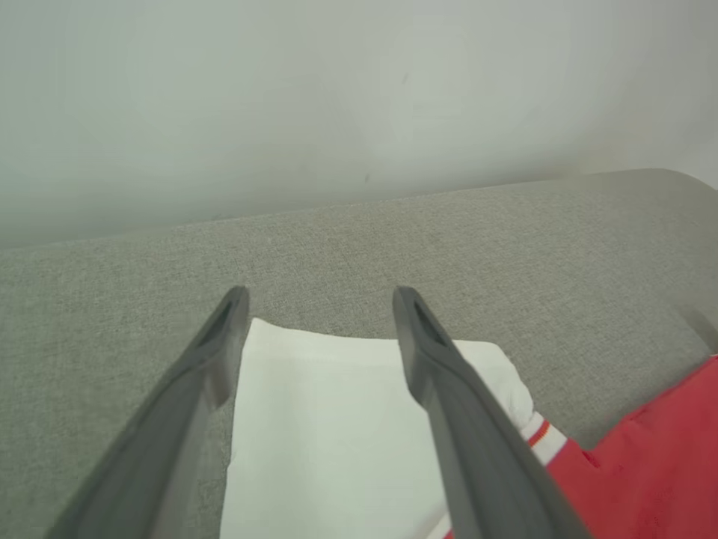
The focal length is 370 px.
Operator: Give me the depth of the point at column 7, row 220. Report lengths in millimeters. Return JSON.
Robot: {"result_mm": 255}
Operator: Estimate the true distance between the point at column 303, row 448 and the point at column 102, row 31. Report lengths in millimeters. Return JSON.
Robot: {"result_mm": 262}
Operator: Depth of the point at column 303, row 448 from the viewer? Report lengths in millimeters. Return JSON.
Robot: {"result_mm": 138}
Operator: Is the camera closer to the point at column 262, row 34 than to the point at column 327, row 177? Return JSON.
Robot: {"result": true}
